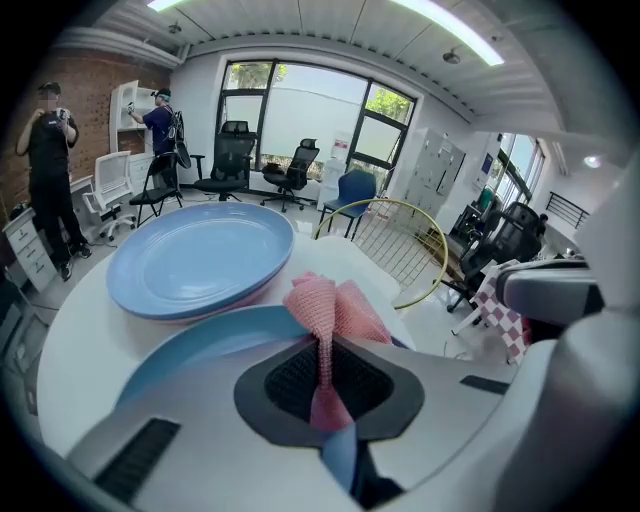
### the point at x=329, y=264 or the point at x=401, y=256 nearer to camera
The point at x=329, y=264

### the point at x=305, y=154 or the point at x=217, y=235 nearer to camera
The point at x=217, y=235

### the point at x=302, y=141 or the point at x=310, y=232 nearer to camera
The point at x=310, y=232

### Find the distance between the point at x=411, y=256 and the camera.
1.92 metres

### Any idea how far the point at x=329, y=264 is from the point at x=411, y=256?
2.07 metres

